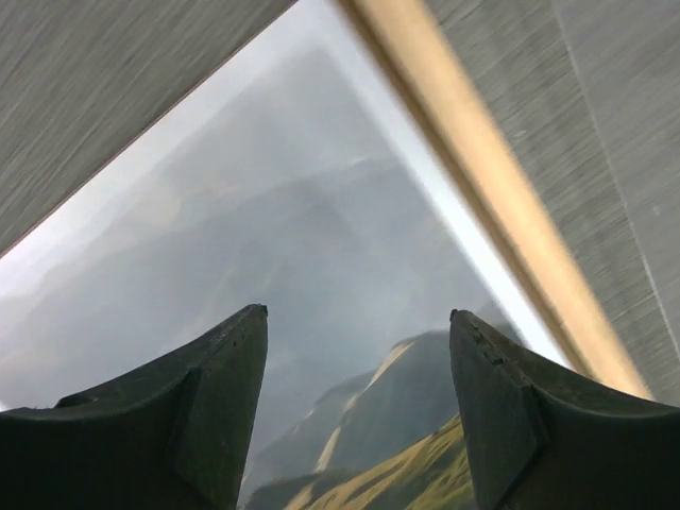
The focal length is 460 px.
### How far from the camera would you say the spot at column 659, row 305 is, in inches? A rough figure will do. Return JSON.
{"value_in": 8}

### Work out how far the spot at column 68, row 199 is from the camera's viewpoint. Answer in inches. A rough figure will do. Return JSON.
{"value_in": 9}

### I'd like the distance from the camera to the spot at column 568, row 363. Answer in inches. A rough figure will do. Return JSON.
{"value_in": 9}

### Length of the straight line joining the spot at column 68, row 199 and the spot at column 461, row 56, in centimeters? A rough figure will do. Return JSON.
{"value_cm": 19}

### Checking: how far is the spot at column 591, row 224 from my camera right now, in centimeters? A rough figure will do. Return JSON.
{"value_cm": 20}

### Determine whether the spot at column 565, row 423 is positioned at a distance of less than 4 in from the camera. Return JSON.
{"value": true}

